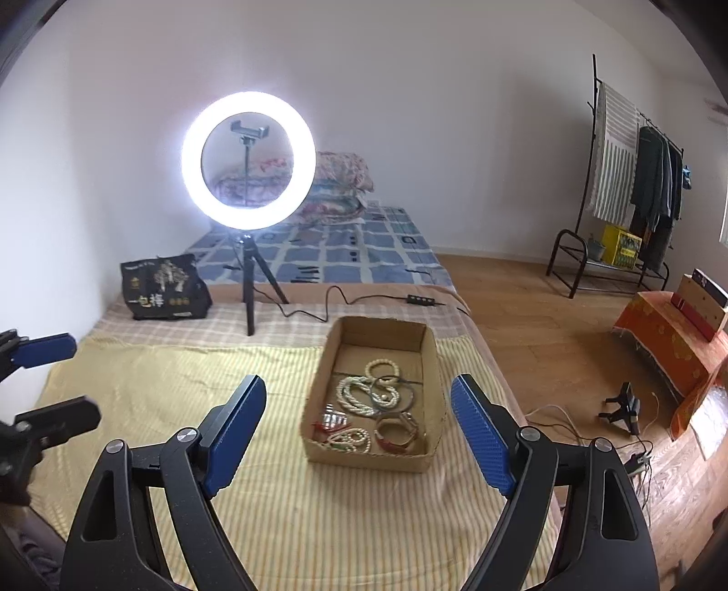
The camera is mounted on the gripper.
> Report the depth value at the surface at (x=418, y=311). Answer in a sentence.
The depth is 64.2 centimeters.
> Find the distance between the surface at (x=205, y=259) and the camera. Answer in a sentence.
It's roughly 91.4 centimeters from the lens.
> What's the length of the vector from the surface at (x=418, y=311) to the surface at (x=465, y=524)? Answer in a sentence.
They're about 47.2 centimeters apart.
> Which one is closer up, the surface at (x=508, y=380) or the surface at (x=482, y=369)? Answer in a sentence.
The surface at (x=482, y=369) is nearer the lens.
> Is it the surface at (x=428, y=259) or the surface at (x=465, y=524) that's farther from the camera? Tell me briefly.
The surface at (x=428, y=259).
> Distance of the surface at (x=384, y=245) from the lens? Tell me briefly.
Close to 107.0 centimeters.
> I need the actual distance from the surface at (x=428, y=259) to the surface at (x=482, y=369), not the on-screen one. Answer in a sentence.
I'd say 56.4 centimeters.
